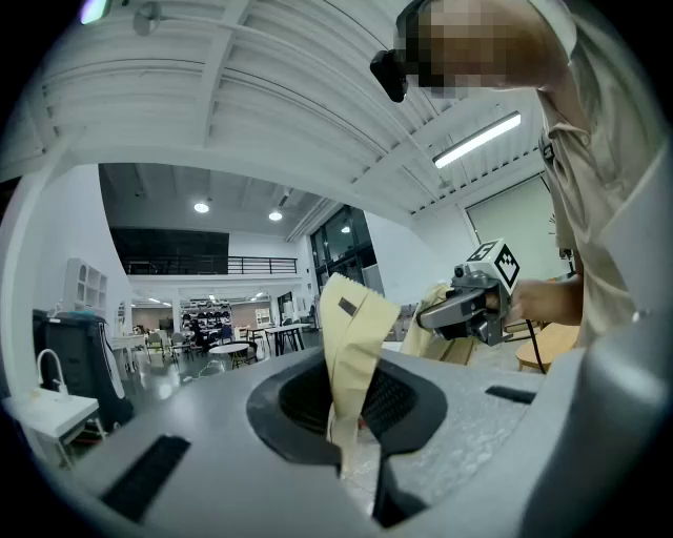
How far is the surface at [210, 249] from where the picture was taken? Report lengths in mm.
~5934 millimetres
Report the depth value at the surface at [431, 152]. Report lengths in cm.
~165.4 centimetres
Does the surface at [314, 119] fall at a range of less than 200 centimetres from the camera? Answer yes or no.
Yes
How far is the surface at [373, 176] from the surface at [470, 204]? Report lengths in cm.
~224.0 centimetres
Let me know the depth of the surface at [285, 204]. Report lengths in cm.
~599.8 centimetres
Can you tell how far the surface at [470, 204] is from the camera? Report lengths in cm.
~249.5 centimetres
